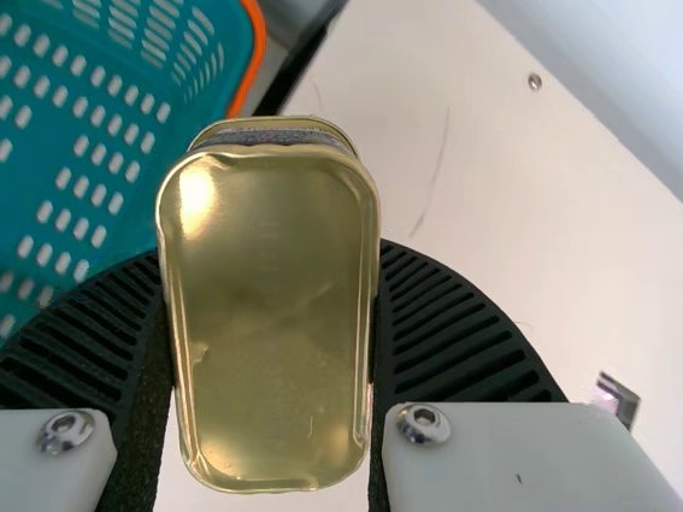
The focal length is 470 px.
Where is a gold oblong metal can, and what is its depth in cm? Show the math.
Position in the image: (268, 334)
Edge pixels: (167, 308), (372, 301)
Apparent span = √((372 − 167)² + (308 − 301)²) = 205 px
Physical span ≈ 4.6 cm
Depth = focal length × physical span / apparent span = 470 × 4.6 / 205 = 10.5 cm
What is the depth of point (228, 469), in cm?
11.9
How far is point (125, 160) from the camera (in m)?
0.478
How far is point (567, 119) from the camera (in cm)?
41.1
